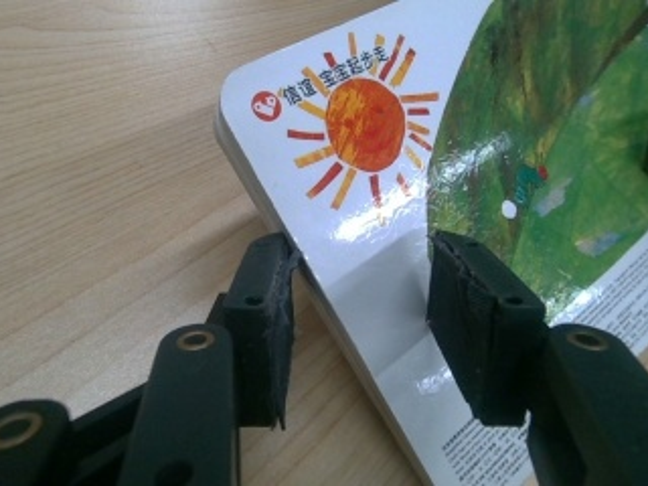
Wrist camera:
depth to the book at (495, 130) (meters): 0.12
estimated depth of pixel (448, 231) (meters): 0.10
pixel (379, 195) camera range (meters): 0.10
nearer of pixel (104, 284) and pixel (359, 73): pixel (359, 73)
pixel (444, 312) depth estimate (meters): 0.09
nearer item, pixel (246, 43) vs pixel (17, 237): pixel (17, 237)
